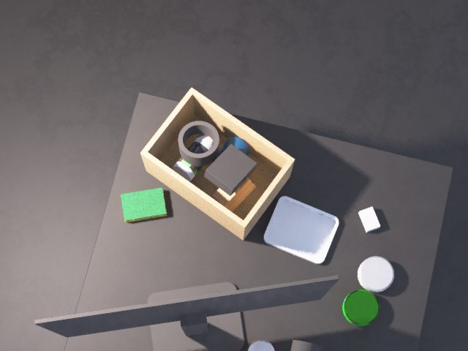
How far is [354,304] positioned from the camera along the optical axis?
2173 millimetres

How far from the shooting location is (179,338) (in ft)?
7.133

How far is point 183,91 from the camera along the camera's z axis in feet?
10.629

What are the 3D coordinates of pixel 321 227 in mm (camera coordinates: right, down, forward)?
(216, 127, 2250)

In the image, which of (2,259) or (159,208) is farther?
(2,259)

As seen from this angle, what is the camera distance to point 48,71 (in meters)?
3.252

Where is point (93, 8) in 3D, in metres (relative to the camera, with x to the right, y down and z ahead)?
(-0.513, -0.608, 3.313)

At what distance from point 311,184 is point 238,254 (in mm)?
254

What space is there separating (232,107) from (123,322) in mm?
1448

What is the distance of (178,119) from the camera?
7.172 ft

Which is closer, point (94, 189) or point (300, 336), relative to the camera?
point (300, 336)

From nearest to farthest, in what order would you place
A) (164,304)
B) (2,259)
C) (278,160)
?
(164,304)
(278,160)
(2,259)

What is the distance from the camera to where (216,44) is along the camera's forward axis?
3283 mm

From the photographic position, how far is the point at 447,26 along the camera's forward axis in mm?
3310

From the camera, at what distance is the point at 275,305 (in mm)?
2042

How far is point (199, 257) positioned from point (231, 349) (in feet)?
0.774

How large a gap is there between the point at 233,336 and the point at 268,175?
0.406 metres
